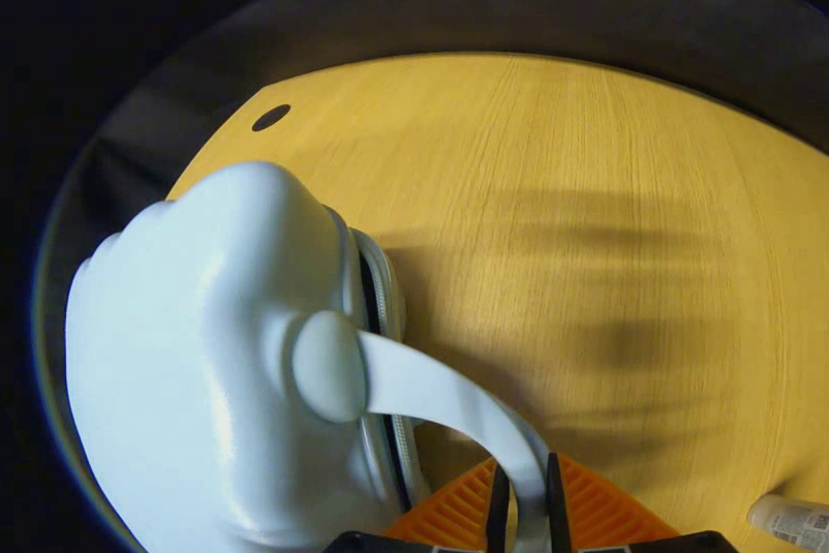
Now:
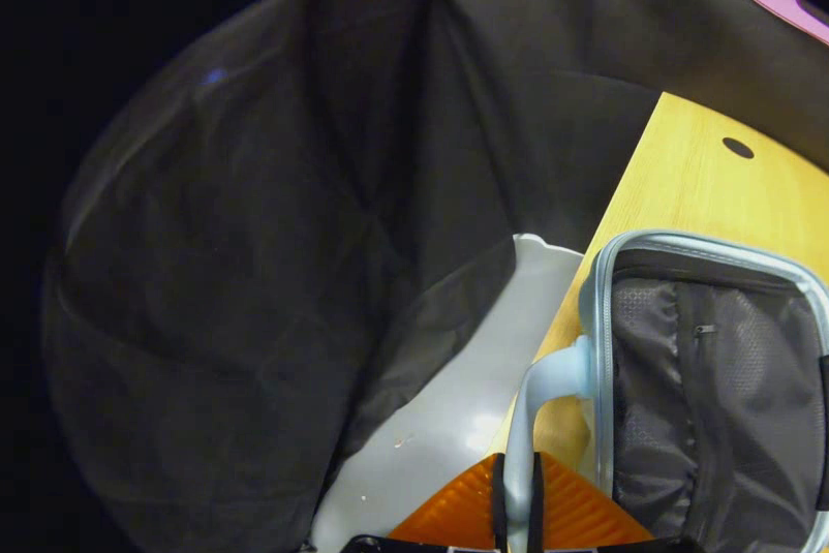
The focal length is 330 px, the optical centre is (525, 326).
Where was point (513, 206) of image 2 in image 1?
hidden
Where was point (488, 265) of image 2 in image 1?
hidden
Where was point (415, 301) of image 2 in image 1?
hidden
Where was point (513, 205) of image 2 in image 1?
hidden
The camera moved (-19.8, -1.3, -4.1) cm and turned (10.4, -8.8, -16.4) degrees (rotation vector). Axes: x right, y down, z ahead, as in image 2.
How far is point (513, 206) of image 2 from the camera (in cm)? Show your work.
Match in image 1: hidden, so can't triangulate
Estimated depth ≈ 91.7 cm
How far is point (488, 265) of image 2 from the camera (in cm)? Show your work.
Match in image 1: hidden, so can't triangulate
Estimated depth ≈ 89.4 cm
